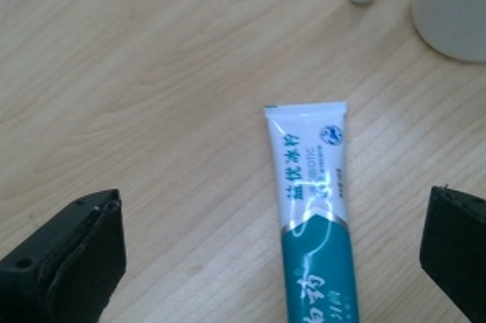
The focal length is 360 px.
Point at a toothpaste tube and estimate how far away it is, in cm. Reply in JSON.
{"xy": [307, 131], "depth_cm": 19.9}
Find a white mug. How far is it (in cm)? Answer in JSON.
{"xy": [480, 24], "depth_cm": 17.5}
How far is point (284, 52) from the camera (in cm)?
22.9
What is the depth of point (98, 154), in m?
0.24
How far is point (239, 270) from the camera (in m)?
0.20
